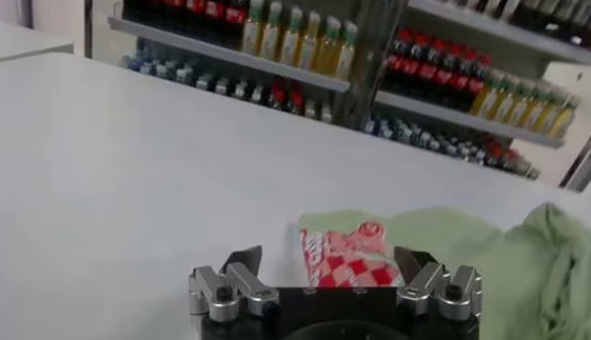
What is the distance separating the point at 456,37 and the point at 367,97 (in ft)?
2.216

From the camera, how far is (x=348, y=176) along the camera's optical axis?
0.411 m

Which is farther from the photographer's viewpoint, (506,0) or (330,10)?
(330,10)

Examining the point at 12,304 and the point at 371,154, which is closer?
the point at 12,304

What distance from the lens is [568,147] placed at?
4.911 feet

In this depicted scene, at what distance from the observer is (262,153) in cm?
40.2

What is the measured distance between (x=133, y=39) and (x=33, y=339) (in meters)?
1.648

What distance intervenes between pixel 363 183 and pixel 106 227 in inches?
10.55

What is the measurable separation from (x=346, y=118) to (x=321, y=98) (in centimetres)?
26.5

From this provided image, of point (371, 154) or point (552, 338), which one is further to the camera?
point (371, 154)

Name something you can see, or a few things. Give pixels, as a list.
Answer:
- green shirt (518, 267)
- graphic (343, 257)

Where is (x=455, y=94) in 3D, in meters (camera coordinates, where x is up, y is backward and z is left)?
(0.312, -1.403, -0.659)

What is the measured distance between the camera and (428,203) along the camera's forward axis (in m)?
0.402

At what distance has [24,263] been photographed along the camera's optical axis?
196mm

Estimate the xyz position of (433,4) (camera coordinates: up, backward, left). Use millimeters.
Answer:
(599, -1238, -501)

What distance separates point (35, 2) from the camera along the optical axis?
6.265ft

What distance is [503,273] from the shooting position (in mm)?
301

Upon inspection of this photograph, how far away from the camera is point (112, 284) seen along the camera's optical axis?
0.654 feet
